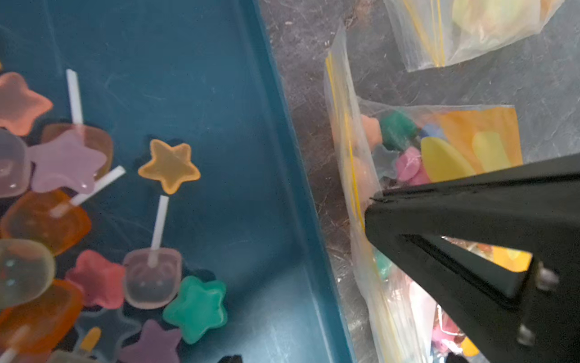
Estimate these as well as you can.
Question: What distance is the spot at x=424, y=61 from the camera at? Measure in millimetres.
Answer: around 205 mm

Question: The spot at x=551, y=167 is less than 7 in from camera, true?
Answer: yes

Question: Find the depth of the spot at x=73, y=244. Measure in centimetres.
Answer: around 13.3 cm

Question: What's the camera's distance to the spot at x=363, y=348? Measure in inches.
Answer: around 6.4 in

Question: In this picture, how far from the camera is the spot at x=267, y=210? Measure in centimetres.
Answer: around 16.3 cm

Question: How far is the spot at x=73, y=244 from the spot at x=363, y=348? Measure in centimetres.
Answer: around 14.4 cm

